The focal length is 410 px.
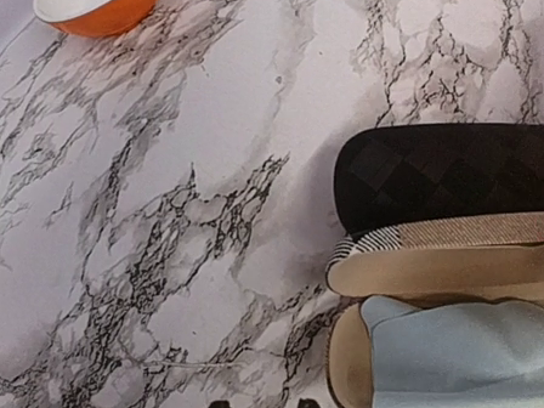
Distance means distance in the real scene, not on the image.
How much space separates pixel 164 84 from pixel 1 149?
15.5cm

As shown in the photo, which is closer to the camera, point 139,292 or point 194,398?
point 194,398

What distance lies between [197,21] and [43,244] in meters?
0.198

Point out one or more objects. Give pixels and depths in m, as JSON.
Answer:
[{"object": "bare marble table", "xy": [168, 208], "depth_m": 0.238}, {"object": "black case", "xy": [477, 177], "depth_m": 0.170}]

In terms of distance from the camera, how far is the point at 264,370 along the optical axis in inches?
7.72

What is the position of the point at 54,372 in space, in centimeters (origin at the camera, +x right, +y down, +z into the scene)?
(-13.4, 10.4, 21.5)

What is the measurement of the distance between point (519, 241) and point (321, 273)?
0.105 metres

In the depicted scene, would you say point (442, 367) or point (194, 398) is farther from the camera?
point (194, 398)

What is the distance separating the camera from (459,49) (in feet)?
0.783

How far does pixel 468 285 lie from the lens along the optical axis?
0.556ft

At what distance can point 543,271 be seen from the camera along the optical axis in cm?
15.2

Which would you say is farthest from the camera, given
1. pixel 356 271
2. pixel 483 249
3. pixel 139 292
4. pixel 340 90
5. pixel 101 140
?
pixel 101 140

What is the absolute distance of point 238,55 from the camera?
269mm

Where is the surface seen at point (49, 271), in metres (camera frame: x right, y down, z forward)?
(-0.146, 0.044, 0.239)

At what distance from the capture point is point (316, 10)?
0.271 meters

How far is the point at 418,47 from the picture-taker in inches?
9.63

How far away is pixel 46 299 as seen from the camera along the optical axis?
0.764 ft
